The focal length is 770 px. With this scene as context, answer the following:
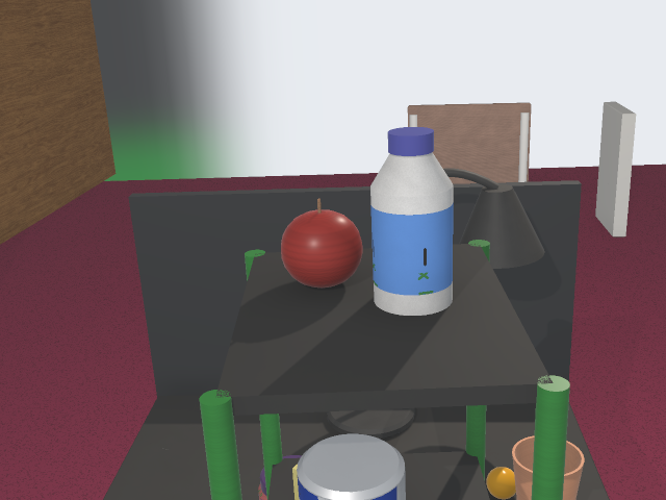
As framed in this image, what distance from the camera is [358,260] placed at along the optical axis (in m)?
0.563

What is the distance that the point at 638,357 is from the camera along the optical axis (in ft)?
8.781

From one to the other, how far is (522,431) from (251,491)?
401mm

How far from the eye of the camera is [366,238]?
3.874 ft

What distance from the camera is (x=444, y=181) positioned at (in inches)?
19.83

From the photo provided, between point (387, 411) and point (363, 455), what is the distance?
63.7cm

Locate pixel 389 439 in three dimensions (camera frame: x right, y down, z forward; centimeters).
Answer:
(8.2, 27.4, 112.4)

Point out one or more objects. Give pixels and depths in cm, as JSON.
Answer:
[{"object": "bottle", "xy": [412, 227], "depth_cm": 49.9}, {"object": "ball", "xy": [502, 482], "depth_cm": 96.8}]

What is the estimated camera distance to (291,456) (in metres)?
0.918

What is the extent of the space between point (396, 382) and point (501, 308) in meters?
0.121

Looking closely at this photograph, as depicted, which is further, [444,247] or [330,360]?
[444,247]

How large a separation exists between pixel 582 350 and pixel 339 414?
181.3 centimetres

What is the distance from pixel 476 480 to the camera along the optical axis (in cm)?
67.7

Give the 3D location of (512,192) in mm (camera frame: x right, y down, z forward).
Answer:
(233, -75, 1005)

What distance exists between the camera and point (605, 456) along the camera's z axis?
7.082 feet

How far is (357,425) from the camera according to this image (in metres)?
1.129

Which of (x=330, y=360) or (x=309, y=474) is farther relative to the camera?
(x=309, y=474)
